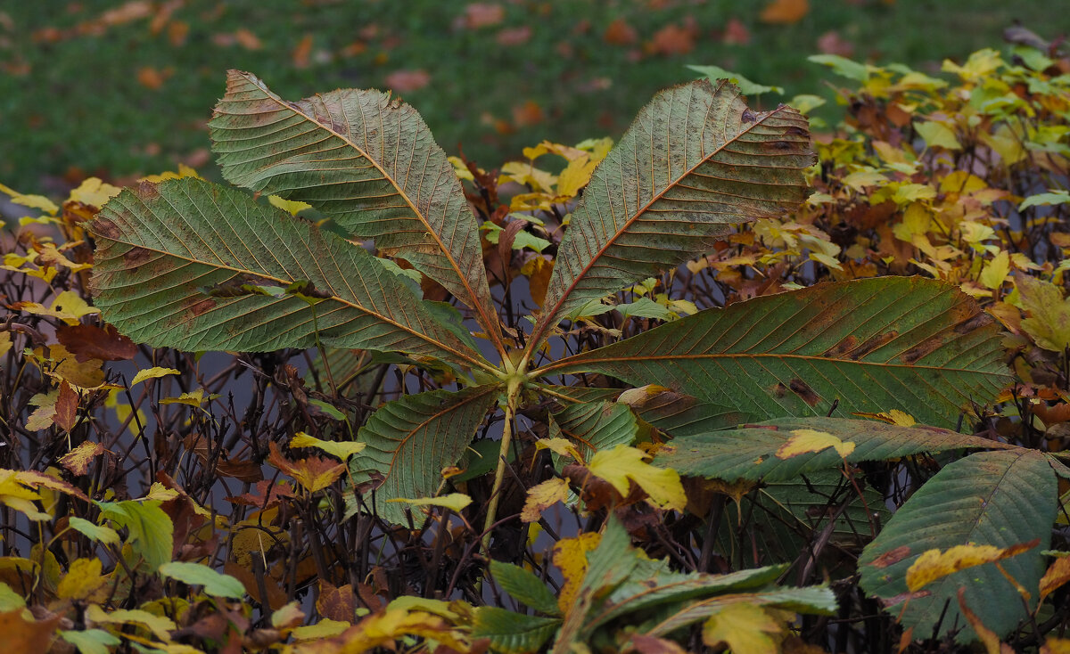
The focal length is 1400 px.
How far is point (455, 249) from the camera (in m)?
0.642
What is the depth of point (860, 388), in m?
0.599
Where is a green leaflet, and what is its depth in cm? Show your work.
Pixel: (823, 354)
Edges: (537, 373), (1002, 350)
Span in the image = √((1002 − 537)² + (373 − 350)²) = 466 px
True span ≈ 20.0 cm
Distance = focal length × true span / span in the image = 1400 × 20.0 / 466 = 60.1 cm
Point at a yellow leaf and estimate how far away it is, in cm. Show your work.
Pixel: (956, 561)
Edges: (906, 574), (1038, 541)
Span in the image = √((1038 − 906)² + (574 − 541)²) = 136 px
True span ≈ 4.8 cm
Distance = focal length × true span / span in the image = 1400 × 4.8 / 136 = 49.4 cm
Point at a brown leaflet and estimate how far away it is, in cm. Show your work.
Pixel: (95, 343)
Edges: (55, 334), (137, 350)
Span in the image = √((137 − 55)² + (350 − 334)²) = 84 px
True span ≈ 3.9 cm
Distance = focal length × true span / span in the image = 1400 × 3.9 / 84 = 65.0 cm
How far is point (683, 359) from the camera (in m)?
0.611
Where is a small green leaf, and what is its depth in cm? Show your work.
Pixel: (203, 578)
Edges: (160, 566), (244, 592)
Span in the image = √((244 − 160)² + (592 − 566)²) = 88 px
True span ≈ 3.1 cm
Distance = focal length × true span / span in the image = 1400 × 3.1 / 88 = 49.3 cm
